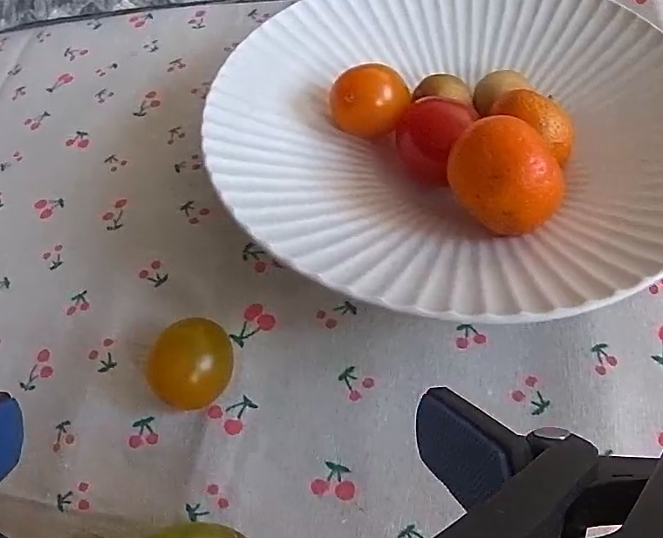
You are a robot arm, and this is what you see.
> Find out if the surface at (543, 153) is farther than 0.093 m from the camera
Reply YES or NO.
YES
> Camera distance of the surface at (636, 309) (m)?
0.23
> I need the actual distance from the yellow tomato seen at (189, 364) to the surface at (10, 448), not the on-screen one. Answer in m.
0.10
